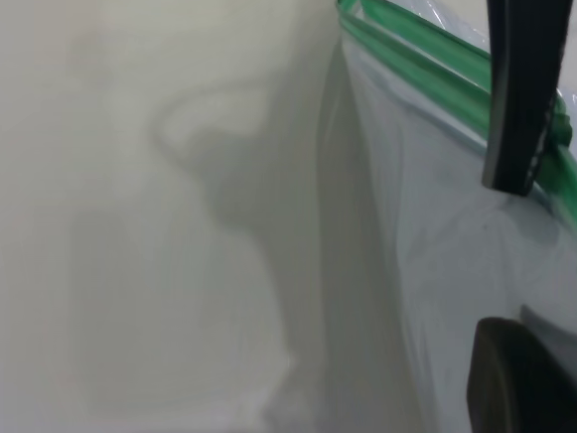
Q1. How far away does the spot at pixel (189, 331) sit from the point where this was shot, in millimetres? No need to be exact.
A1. Approximately 239 mm.

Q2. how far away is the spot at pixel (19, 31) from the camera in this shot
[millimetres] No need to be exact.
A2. That's 280 mm.

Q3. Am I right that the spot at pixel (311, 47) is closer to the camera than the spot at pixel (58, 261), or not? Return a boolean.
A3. False

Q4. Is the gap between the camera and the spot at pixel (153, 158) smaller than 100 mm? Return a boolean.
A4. False

